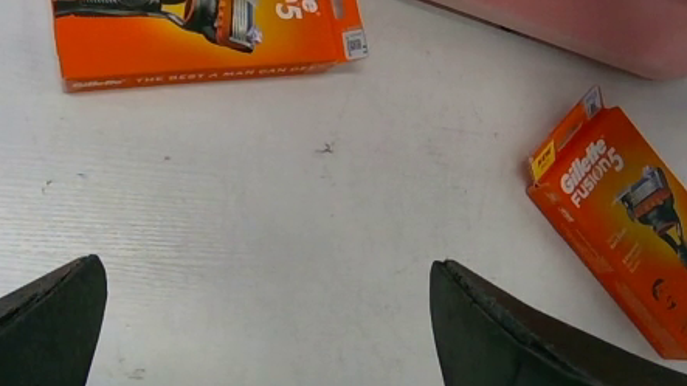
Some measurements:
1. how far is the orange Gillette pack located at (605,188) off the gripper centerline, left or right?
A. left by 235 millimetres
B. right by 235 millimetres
B
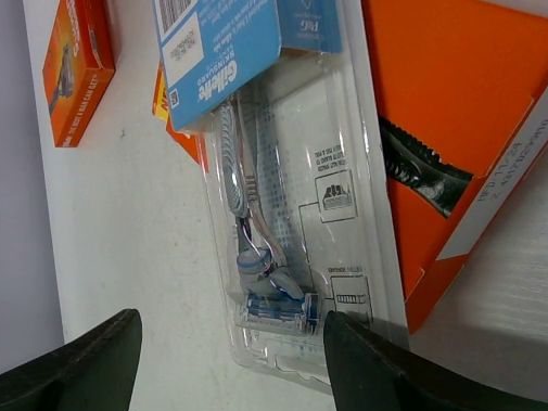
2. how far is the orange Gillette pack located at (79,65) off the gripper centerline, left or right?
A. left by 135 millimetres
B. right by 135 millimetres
A
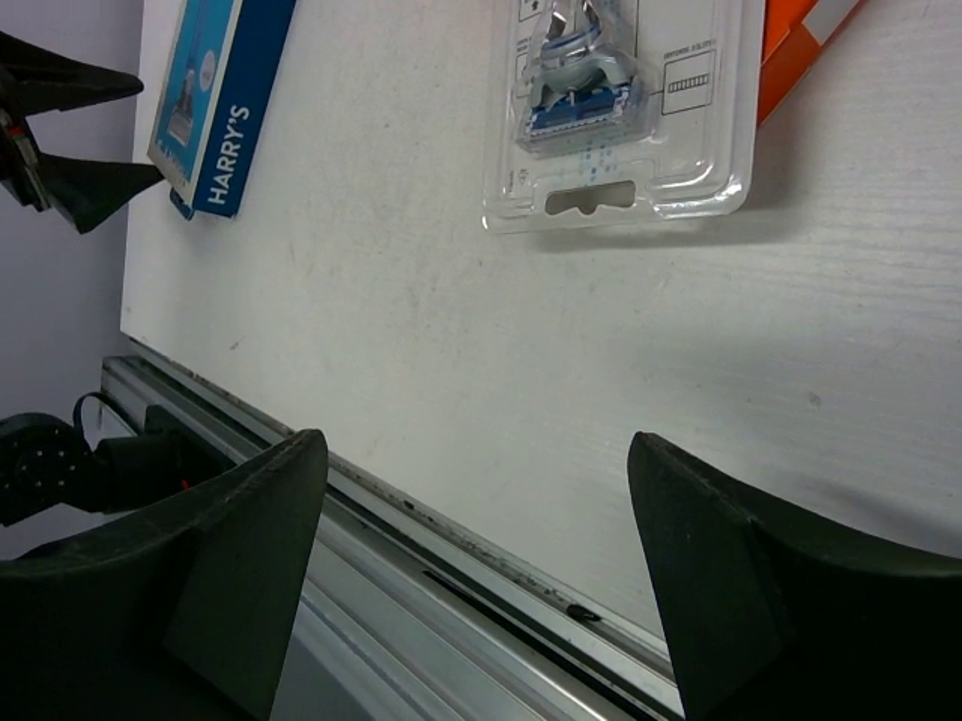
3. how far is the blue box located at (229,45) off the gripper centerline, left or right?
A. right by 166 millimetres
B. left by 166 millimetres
B
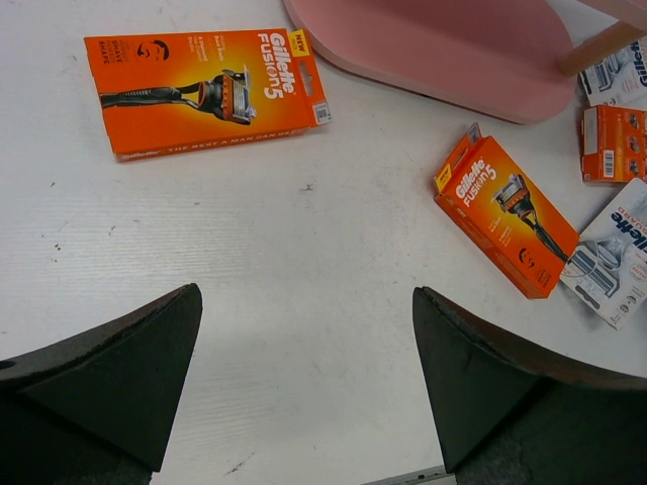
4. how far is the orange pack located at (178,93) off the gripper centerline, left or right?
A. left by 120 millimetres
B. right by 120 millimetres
A
